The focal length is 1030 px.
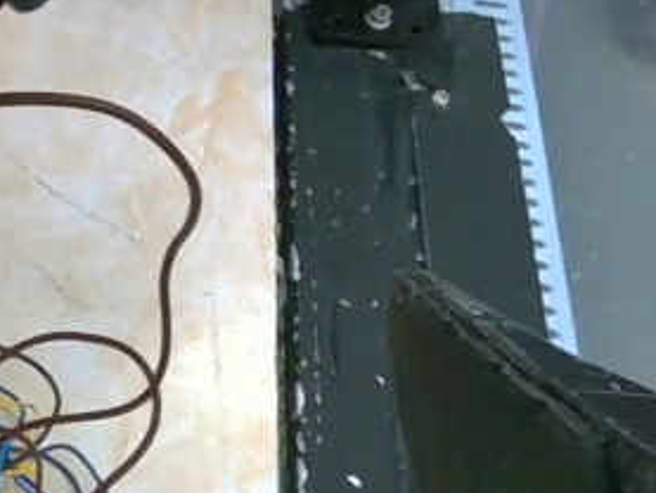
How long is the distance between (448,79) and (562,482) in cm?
45.3

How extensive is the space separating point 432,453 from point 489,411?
21mm

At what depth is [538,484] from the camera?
10.6 cm

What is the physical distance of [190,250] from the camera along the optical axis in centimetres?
46.6

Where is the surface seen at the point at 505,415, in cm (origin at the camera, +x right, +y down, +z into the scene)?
(1.7, 1.7, 11.3)

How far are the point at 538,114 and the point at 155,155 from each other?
0.198 m

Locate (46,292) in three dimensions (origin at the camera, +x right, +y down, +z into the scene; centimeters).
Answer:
(-12.3, 2.1, 43.6)

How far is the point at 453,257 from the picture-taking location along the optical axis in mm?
498

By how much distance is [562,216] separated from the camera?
1.731ft

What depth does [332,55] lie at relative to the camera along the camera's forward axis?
531 millimetres

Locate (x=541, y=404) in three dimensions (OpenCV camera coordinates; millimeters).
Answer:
(19, 15, 105)

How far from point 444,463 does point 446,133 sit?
15.94 inches

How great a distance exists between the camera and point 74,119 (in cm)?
47.5

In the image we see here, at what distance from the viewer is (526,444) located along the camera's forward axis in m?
0.109

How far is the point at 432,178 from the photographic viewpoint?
513 mm

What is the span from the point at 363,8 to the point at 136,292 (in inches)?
7.75

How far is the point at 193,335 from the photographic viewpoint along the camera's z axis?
450 mm

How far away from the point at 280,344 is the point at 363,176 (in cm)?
9.5
